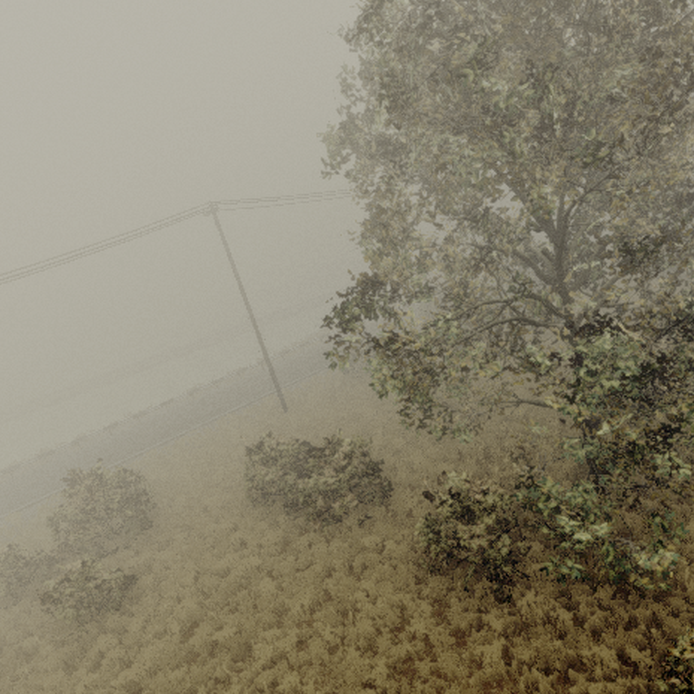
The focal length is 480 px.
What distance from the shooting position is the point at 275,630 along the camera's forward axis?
475 inches

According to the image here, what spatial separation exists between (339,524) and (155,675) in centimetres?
616

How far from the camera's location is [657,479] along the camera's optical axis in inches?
346

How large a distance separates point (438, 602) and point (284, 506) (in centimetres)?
725

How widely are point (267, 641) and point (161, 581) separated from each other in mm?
6528

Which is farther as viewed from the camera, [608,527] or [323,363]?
[323,363]

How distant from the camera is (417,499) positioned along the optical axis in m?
15.2

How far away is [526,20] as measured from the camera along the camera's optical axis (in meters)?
7.59

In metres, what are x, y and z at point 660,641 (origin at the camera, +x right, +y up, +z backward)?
(6.11, -5.74, -8.51)

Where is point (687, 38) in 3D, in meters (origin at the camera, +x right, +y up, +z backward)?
(4.76, 4.30, -6.35)

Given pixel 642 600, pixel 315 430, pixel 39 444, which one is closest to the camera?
pixel 642 600

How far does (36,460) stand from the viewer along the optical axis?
33.6 m

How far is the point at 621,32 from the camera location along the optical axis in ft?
24.7

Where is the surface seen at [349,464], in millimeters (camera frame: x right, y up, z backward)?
(168, -3981, -15877)

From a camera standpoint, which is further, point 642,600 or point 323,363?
point 323,363

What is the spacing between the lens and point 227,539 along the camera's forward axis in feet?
54.2

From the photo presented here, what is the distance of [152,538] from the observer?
19.0 metres

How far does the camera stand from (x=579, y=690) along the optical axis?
26.7 ft

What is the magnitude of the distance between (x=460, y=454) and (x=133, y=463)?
18.5 meters

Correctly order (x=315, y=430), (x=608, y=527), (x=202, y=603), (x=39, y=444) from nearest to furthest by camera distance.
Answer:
(x=608, y=527)
(x=202, y=603)
(x=315, y=430)
(x=39, y=444)

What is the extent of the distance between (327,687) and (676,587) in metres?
7.87

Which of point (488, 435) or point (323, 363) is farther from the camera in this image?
point (323, 363)
